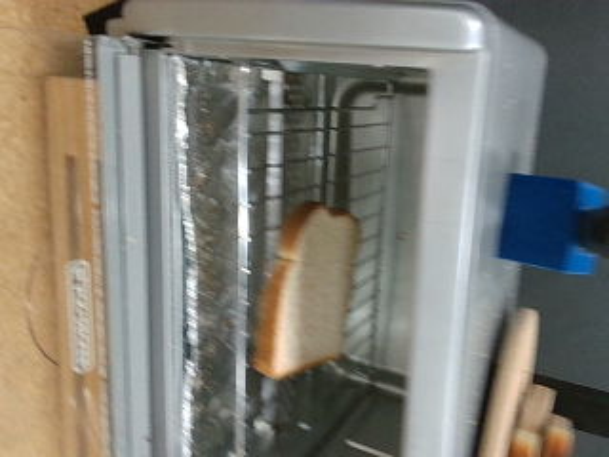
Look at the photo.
1. Give me the depth of the toast at [305, 290].
a. 16.8 cm
b. 34.8 cm
c. 8.1 cm
d. 3.9 cm
b
2. what is the distance from camera to the opened door at [115, 210] minus the distance to the oven at [476, 115]
a. 4.9 cm
b. 2.3 cm
a
3. What's the distance from my viewpoint to the spot at pixel [166, 170]?
a. 16.0 cm
b. 32.0 cm
c. 22.6 cm
b
4. The spot at pixel [196, 385] — depth?
a. 69.0 cm
b. 36.4 cm
c. 19.2 cm
b
5. Can you tell how far the spot at pixel [130, 155] is from the camera?
a. 88.1 cm
b. 147.9 cm
c. 31.2 cm
d. 52.4 cm
c
6. What is the direct line distance between the opened door at [115, 210] and the toast at [305, 290]?
a. 11.7 cm
b. 8.3 cm
c. 23.4 cm
d. 16.6 cm
a
7. Could you check if the spot at pixel [387, 263] is closer to the camera than 40 cm?
a. No
b. Yes
a
8. For my depth test, please say which of the spot at pixel [12, 309] and the spot at pixel [488, 16] is the farther object.
a. the spot at pixel [488, 16]
b. the spot at pixel [12, 309]
b
